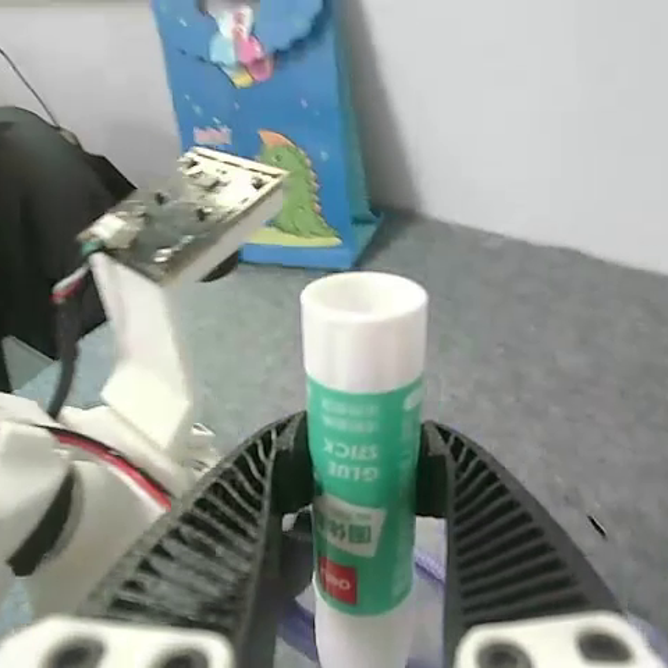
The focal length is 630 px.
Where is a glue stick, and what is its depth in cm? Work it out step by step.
Position in the image: (362, 446)
Edge pixels: (312, 469), (416, 469)
Size in the image = 416 - 312 = 104 px
Actual size ≈ 2.0 cm
Depth = focal length · actual size / size in the image = 630 · 2.0 / 104 = 12.1 cm
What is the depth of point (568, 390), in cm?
45.4
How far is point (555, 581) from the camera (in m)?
0.087
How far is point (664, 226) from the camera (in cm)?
49.3
